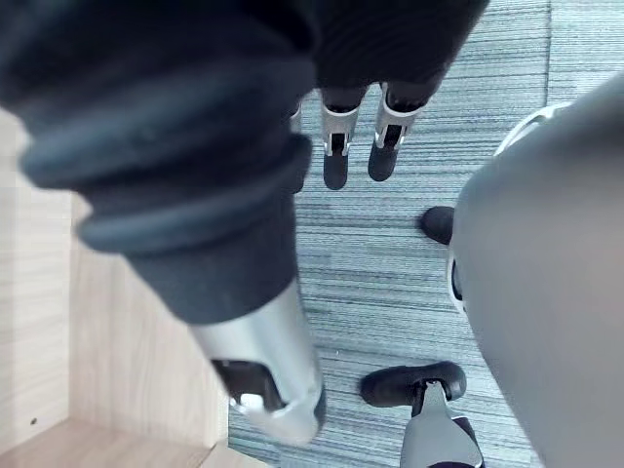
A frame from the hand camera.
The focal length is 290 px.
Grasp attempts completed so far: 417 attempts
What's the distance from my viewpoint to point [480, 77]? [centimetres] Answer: about 52.1 centimeters
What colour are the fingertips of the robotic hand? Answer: The fingertips are black or very dark grey.
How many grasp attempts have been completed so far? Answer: So far, 417 attempts have been completed.
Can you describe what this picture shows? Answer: A close-up view shows robotic fingers with metallic segments and dark tips, a smooth pale grey shape on the right, pale wooden panels at the lower left, and a streaked blue-grey floor covering below.
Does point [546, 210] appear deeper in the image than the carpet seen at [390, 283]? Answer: no
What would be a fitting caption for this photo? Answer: A robot hand's dark-tipped fingers reach over a streaked carpet beside pale wood.
